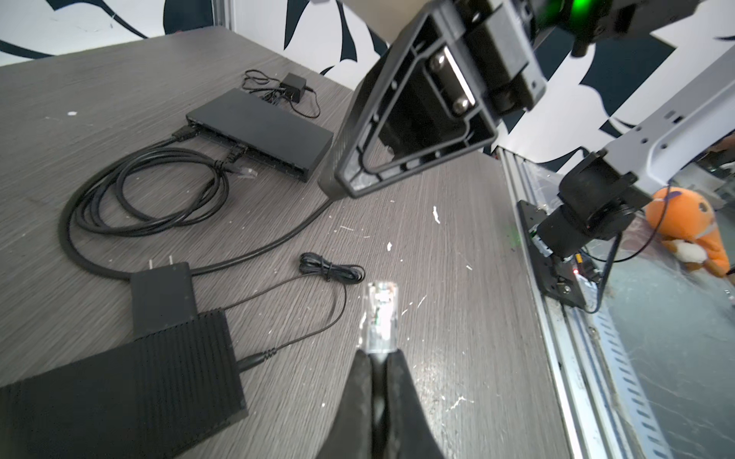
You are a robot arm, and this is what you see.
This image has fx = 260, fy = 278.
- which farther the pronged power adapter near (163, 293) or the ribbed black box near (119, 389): The pronged power adapter
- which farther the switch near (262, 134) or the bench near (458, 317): The switch
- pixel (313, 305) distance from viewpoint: 24 centimeters
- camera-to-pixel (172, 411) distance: 15 centimeters
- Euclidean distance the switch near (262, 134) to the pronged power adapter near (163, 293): 22 centimeters
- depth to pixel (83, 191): 23 centimeters
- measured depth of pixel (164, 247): 23 centimeters
